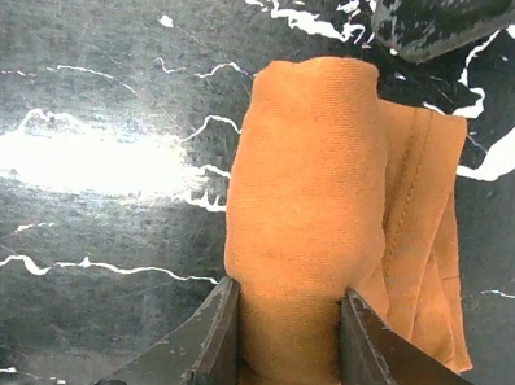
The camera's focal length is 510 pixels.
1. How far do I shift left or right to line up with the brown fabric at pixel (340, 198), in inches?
right by 0.5 in
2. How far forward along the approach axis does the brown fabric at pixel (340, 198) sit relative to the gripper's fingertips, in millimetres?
5 mm
